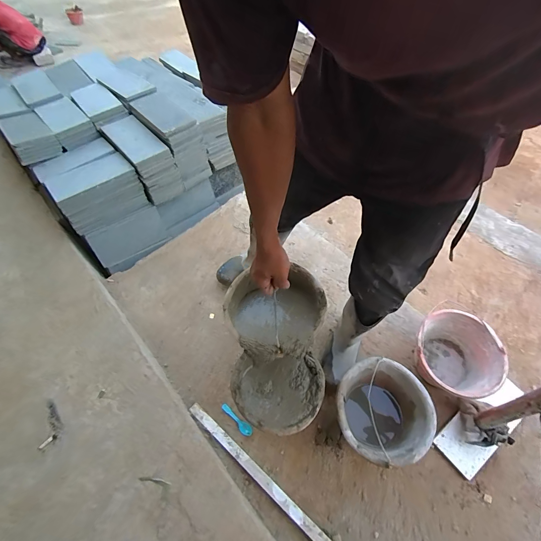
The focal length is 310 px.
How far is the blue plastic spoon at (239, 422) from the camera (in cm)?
94.4
